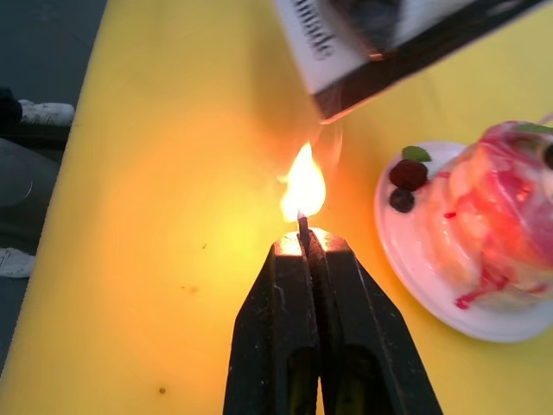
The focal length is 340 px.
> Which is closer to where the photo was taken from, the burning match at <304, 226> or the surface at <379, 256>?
Closer: the burning match at <304, 226>
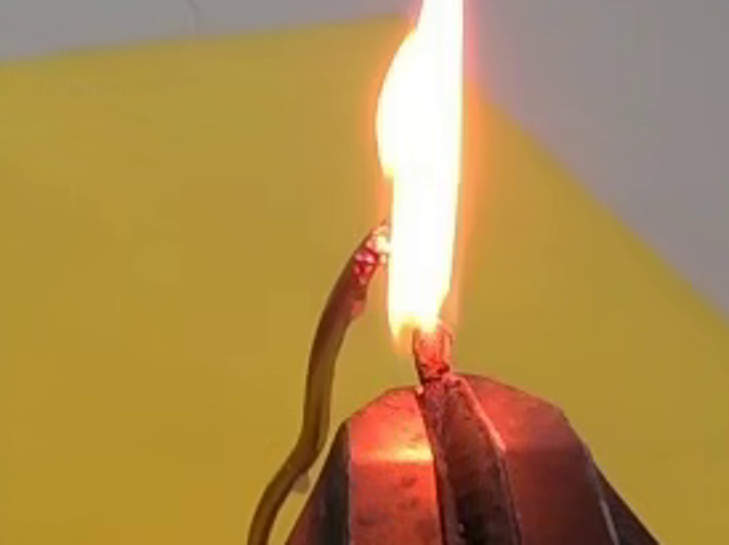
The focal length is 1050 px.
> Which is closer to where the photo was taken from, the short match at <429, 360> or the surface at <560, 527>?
Closer: the surface at <560, 527>
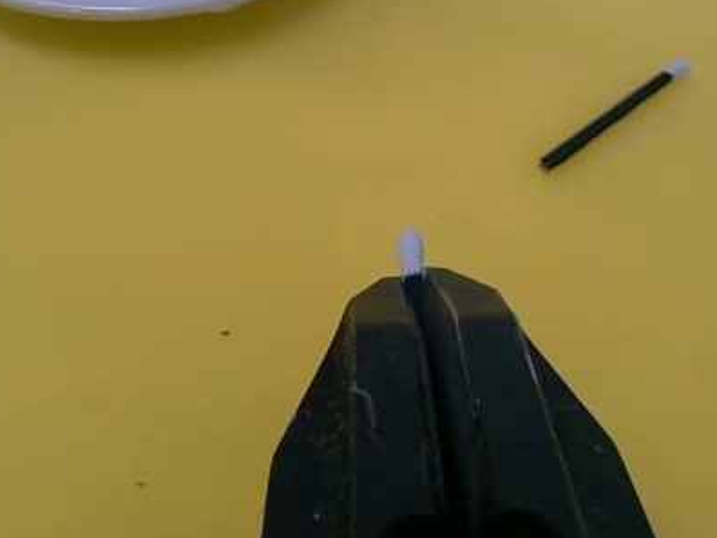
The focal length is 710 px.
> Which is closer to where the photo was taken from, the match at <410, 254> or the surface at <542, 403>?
Closer: the surface at <542, 403>
